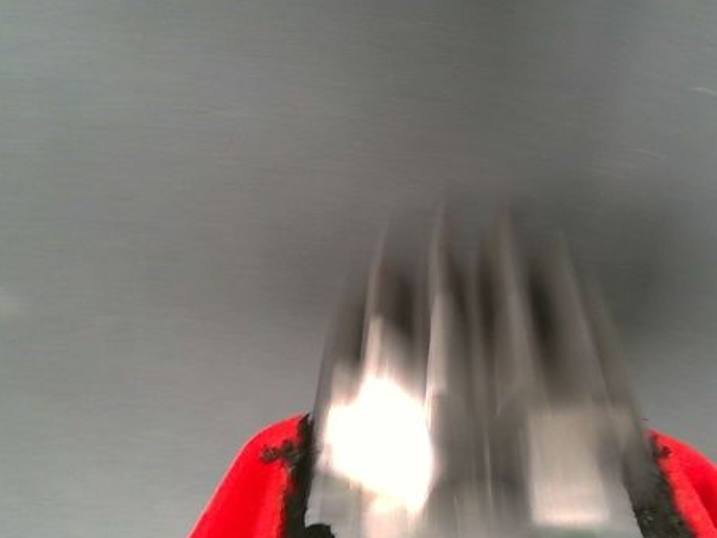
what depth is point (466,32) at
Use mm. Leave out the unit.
113

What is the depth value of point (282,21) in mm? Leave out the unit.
117

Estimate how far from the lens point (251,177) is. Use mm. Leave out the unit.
133

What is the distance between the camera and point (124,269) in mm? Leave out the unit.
150

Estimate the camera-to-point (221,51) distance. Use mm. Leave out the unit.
121

